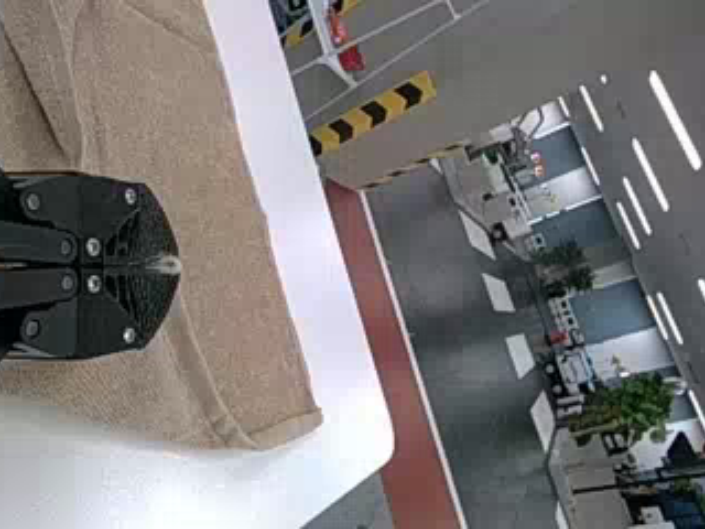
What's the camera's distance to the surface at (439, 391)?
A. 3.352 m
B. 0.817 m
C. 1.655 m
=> A.
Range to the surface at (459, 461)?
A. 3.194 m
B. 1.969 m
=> A.
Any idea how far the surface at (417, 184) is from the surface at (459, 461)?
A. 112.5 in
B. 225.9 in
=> A.
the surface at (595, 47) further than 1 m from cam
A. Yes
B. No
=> A.
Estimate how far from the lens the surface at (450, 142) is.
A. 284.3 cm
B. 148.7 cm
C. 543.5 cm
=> A.
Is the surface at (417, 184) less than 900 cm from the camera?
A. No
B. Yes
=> B.
